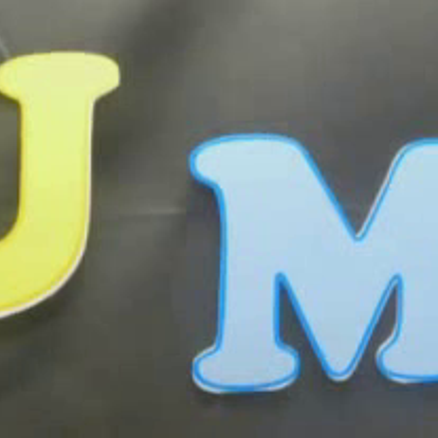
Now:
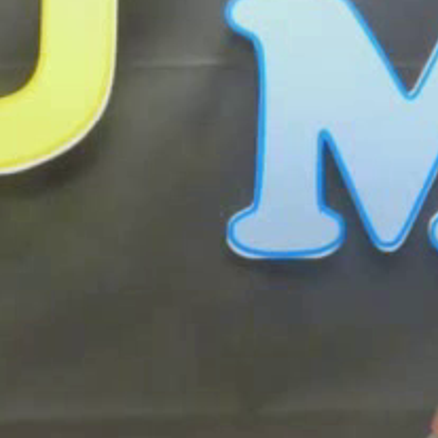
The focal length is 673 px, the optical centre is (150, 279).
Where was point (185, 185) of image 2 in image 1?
[153, 325]
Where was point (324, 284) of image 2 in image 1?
[283, 411]
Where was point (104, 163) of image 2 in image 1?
[78, 305]
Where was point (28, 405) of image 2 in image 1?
out of view
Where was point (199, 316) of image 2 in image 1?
out of view
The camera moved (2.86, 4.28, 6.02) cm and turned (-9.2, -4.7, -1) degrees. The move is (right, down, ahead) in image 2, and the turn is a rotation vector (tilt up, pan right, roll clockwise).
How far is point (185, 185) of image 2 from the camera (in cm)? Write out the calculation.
Same point in image 1: (153, 325)
Lens distortion: too large to triangulate
Depth ≈ 62.7 cm
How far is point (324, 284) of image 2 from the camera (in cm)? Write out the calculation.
Same point in image 1: (283, 411)
Lens distortion: too large to triangulate
Depth ≈ 63.3 cm
